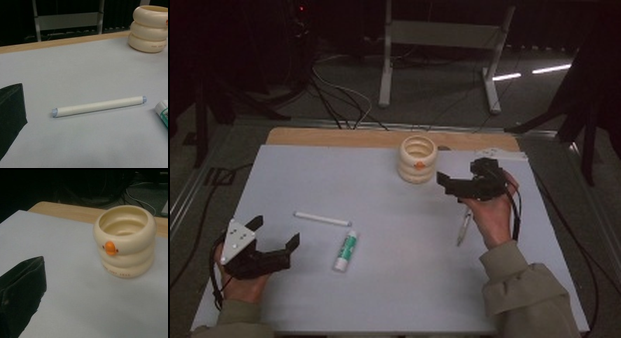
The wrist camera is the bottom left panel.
Question: Planning a pinch grasp on the cup at 125,241: how wide is it (mm)? No need to be exact. Digits only.
Answer: 91

